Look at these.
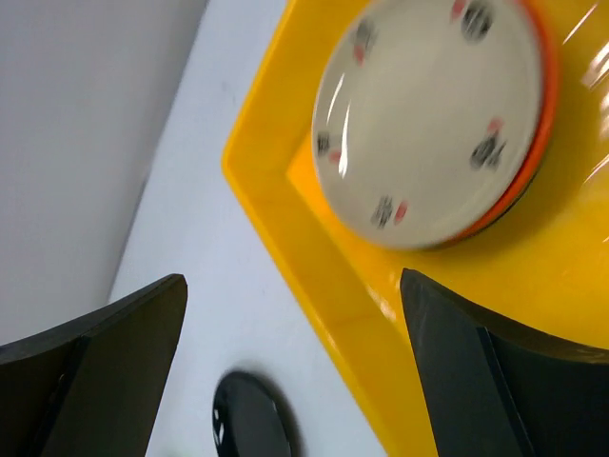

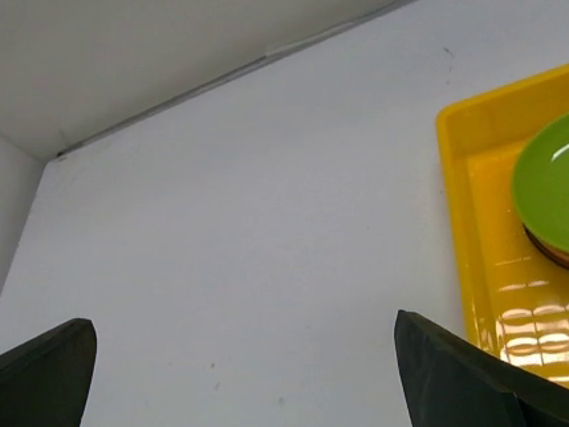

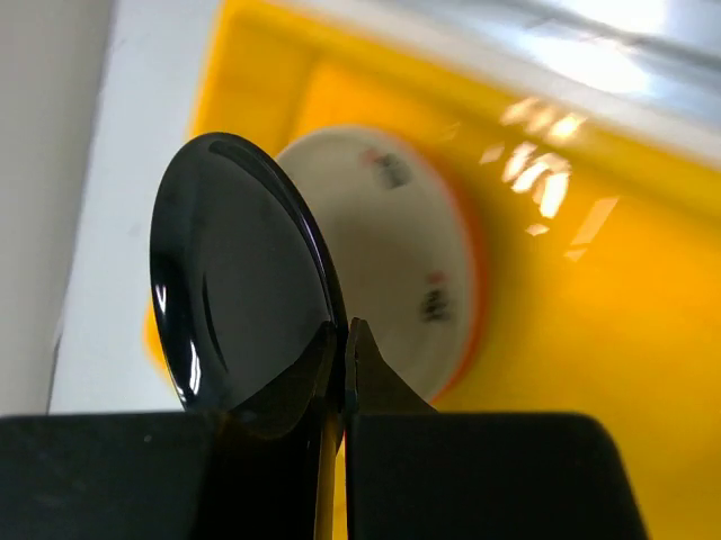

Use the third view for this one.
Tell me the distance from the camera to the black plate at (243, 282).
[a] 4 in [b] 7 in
[b]
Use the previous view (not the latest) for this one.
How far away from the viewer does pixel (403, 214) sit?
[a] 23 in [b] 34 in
[a]
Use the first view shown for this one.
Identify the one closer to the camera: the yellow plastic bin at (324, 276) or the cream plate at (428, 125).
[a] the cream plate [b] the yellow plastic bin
[a]
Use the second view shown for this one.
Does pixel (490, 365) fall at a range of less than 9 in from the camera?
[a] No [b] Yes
[b]
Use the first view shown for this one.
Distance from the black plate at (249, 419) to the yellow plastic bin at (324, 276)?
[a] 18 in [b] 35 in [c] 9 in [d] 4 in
[c]
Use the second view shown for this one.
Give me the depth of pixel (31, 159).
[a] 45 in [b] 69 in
[a]
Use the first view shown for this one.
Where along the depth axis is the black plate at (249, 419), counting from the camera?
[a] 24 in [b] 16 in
[b]
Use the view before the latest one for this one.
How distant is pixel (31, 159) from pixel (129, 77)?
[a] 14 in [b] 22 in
[a]
